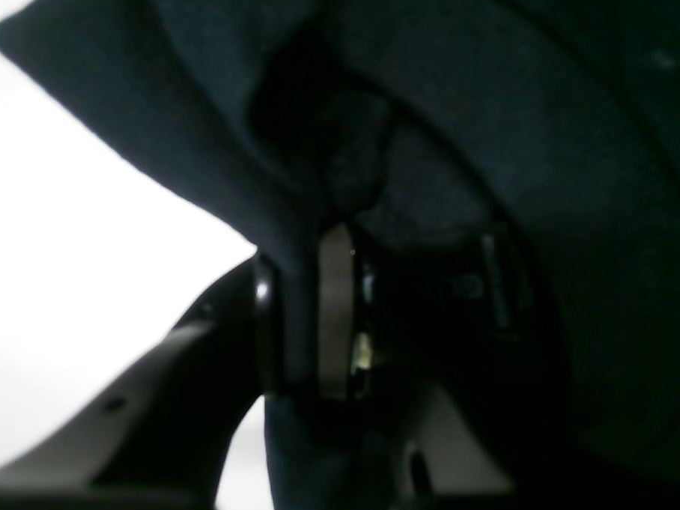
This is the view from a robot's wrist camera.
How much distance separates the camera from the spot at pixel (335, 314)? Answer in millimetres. 90 mm.
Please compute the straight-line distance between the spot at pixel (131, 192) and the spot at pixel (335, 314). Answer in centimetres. That's roughly 11.0 cm.
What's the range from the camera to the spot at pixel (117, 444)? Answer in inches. Looks like 2.0 in.
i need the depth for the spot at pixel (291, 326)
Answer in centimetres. 9.3 cm or so.
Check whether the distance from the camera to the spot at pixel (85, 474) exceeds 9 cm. No.
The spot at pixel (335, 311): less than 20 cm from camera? Yes.
